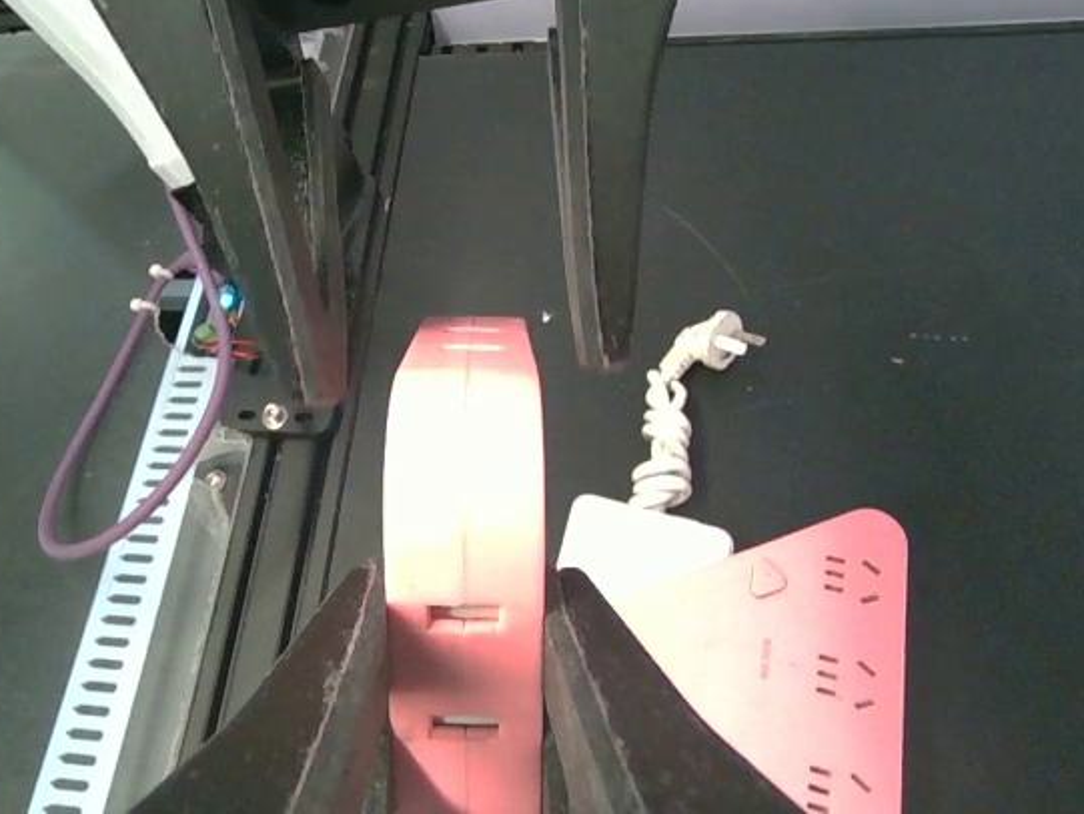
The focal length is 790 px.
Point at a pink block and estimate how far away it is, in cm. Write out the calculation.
Pixel: (465, 432)
Endpoints: (385, 566), (542, 566)
Apparent span = 542 - 385 = 157 px
Physical span: about 1.6 cm
Distance from the camera = focal length * physical span / apparent span = 790 * 1.6 / 157 = 8.1 cm
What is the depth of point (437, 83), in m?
0.62
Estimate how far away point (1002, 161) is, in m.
0.50
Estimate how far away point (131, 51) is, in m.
0.10
